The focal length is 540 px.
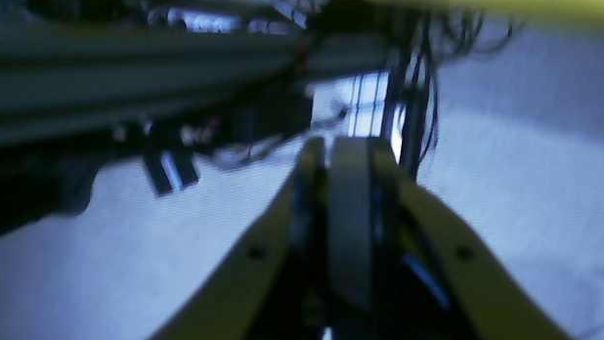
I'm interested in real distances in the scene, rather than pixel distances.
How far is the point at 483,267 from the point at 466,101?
30.73 inches

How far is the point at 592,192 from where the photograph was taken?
755 millimetres

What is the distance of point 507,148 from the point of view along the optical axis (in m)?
0.799

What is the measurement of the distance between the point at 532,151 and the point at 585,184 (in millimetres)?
91

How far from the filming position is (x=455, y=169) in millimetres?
840

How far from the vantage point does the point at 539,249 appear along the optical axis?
31.66 inches

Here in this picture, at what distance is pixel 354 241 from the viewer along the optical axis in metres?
0.089

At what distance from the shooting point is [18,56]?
30.5cm

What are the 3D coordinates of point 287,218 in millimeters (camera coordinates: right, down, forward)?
(-2, 9, 94)

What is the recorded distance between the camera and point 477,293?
7.1 cm

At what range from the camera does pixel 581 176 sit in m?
0.759

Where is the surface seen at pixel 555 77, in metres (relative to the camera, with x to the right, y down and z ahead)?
(0.370, -0.134, 0.754)

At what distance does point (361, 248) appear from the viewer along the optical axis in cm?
8.9

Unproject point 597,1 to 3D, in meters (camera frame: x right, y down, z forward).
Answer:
(0.092, -0.052, 0.160)
